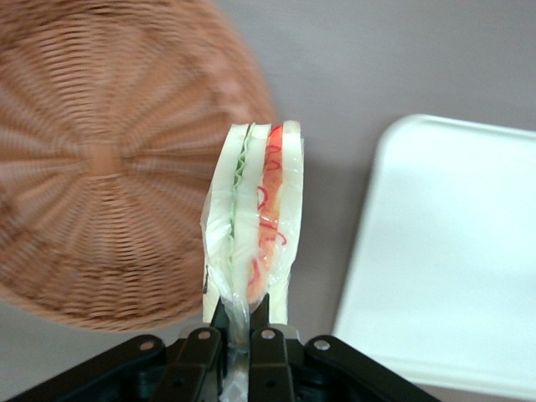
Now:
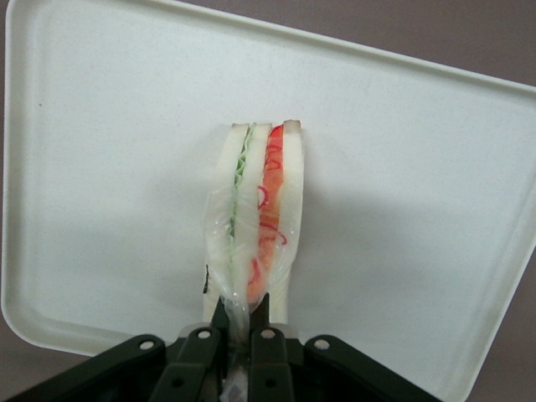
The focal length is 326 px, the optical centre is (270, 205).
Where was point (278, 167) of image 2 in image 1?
moved
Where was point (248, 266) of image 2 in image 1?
moved
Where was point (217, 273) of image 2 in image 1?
moved
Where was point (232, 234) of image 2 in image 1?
moved
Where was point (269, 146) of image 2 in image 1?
moved
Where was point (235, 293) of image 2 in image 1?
moved
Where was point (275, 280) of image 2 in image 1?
moved
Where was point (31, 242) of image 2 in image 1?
[352, 298]
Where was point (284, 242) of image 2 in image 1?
moved
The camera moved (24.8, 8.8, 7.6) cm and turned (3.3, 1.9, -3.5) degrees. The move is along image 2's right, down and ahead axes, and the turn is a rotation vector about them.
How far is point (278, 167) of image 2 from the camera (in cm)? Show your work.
In image 1: it moved, so can't triangulate
Estimated depth: about 18.2 cm
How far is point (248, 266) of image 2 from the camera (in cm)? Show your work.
In image 1: it moved, so can't triangulate
Estimated depth: about 15.5 cm
